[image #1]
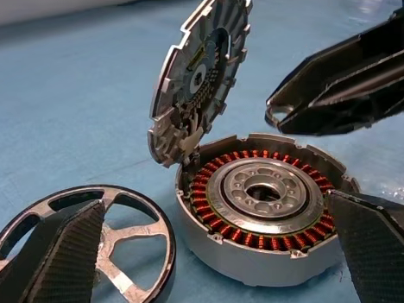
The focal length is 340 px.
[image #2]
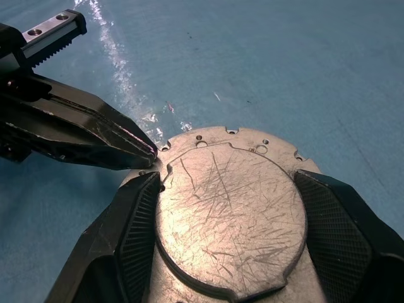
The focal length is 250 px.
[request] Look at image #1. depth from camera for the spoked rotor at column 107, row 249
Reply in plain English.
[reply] Around 5.4 inches.
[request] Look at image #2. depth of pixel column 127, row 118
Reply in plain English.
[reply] Roughly 4.6 inches from the viewpoint.
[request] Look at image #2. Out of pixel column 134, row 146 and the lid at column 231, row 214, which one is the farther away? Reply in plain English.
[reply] Probably pixel column 134, row 146.
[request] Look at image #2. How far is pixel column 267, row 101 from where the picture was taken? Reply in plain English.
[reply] Around 7.8 inches.
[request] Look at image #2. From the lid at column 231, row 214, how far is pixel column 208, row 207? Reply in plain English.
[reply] I get 0.3 inches.
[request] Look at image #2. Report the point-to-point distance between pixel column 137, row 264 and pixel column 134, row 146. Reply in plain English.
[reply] 2.0 inches or so.
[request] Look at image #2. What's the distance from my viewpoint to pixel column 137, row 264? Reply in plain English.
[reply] Depth: 2.8 inches.
